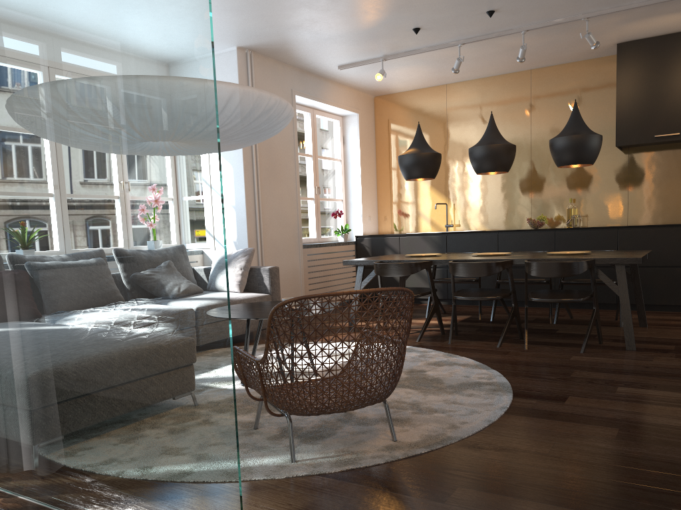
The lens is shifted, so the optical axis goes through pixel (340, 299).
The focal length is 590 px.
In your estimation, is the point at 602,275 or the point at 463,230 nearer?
the point at 602,275

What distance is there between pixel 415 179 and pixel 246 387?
364 centimetres

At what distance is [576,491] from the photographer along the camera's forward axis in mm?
2083

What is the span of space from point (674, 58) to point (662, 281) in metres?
2.24

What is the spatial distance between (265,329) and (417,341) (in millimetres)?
1419

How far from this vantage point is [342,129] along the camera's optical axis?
7940 mm

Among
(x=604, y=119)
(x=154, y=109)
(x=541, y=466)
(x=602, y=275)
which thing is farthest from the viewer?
(x=604, y=119)

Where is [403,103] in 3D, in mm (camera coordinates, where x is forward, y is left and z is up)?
(7951, -850, 2643)

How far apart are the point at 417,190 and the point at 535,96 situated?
6.10 ft

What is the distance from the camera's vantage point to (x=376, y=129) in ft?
26.9

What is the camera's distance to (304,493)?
2.15 m

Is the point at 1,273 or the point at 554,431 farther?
the point at 554,431

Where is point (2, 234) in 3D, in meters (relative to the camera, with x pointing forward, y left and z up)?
(2.07, 1.19, 0.23)

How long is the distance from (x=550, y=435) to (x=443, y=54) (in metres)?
4.87

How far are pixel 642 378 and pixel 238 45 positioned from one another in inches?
182

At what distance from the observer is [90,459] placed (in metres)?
1.96

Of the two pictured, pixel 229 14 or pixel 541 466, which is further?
pixel 229 14

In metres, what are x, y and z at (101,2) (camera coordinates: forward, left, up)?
(1.67, 0.68, 0.85)

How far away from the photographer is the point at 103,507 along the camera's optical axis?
196 centimetres

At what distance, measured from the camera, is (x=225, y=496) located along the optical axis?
1651 mm

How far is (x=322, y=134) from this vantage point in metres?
54.2

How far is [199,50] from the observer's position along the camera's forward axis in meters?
1.51

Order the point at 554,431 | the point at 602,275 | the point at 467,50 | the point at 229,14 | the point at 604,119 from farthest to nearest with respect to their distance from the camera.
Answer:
1. the point at 604,119
2. the point at 467,50
3. the point at 229,14
4. the point at 602,275
5. the point at 554,431
